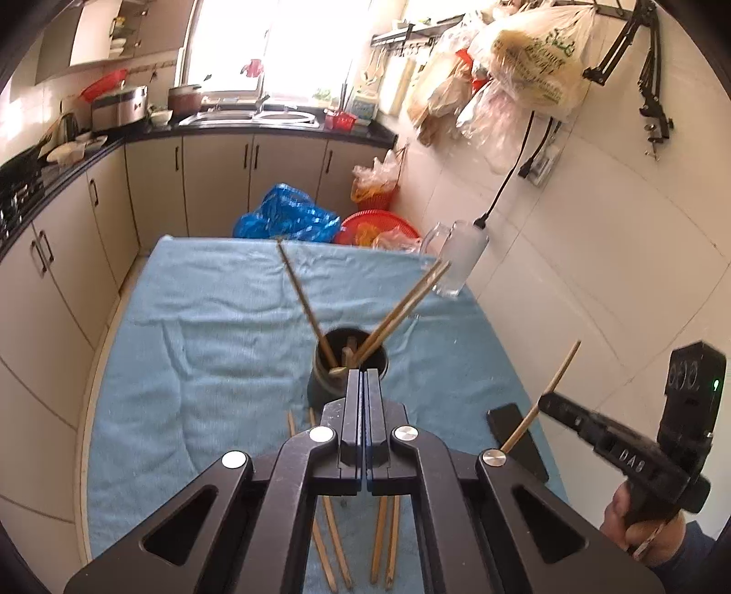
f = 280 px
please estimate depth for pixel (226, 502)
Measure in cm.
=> 4.6 cm.
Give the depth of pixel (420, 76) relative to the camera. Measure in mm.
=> Close to 850 mm.
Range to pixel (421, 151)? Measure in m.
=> 1.045 m.
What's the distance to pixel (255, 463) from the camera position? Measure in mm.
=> About 64 mm.
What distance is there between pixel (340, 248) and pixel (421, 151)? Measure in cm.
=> Best guess: 74.1 cm.
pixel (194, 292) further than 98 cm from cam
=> nope
